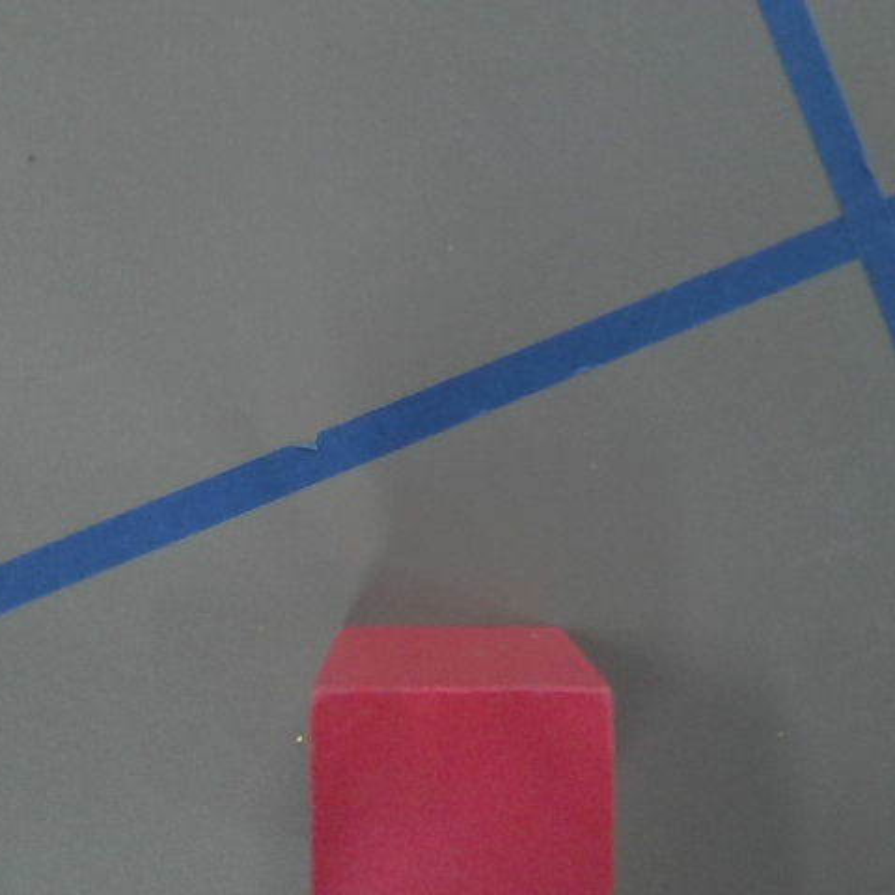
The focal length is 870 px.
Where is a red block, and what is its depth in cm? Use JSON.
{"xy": [463, 741], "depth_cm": 14.0}
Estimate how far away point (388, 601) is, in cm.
18.9
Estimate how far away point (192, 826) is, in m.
0.188
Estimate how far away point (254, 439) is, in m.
0.187
